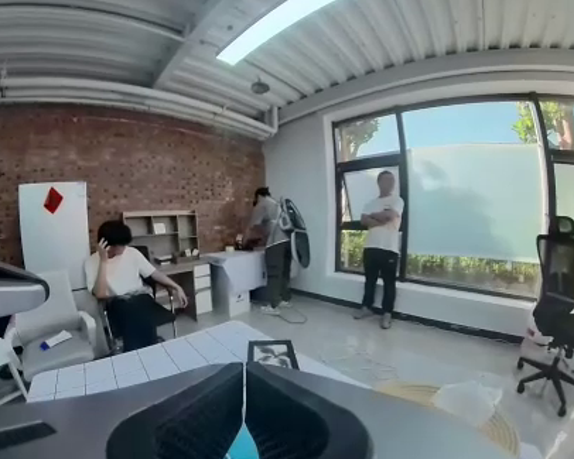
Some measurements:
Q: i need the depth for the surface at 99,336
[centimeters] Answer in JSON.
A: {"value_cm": 116.8}
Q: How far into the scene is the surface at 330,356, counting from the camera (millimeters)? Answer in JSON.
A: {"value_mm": 1629}
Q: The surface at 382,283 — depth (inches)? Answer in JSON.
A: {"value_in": 97.1}
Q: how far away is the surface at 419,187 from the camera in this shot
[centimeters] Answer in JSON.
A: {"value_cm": 246.0}
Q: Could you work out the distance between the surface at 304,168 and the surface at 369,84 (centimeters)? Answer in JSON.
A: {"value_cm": 137.3}
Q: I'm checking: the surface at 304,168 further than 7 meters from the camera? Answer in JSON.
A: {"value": false}
